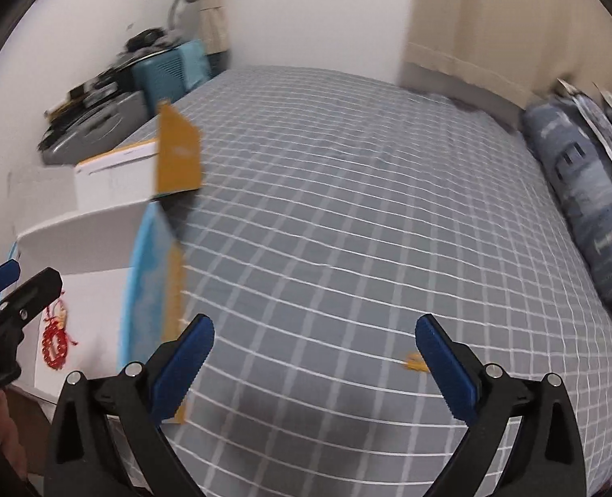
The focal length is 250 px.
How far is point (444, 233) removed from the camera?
40.1cm

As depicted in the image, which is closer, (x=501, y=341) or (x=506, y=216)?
(x=501, y=341)

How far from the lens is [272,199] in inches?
17.22

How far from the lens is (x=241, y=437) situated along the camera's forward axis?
0.203m

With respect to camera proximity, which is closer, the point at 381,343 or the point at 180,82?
the point at 381,343

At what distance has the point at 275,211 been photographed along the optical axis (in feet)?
1.364

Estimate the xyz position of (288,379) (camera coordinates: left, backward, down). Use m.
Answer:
(0.020, -0.246, 0.142)

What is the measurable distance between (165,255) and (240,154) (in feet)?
1.182

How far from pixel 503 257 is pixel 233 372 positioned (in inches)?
19.14

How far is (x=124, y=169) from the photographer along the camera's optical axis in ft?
1.356

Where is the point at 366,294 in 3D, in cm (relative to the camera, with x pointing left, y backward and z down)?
(-7.9, -31.6, 6.0)

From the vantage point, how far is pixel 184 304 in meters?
0.295

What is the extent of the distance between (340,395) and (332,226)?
0.253 meters

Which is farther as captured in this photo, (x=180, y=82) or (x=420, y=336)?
(x=180, y=82)

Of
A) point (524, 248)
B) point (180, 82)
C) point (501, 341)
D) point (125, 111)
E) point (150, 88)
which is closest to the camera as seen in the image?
point (501, 341)

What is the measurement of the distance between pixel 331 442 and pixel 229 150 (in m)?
0.605

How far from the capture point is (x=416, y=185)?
0.493 m

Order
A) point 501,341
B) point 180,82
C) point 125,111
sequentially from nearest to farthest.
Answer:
1. point 501,341
2. point 125,111
3. point 180,82

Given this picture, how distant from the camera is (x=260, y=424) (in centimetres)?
21.3

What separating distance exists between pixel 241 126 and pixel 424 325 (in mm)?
718

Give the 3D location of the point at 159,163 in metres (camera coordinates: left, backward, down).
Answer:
(0.174, -0.247, -0.099)

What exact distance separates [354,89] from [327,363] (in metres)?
0.926

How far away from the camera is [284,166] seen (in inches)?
20.09
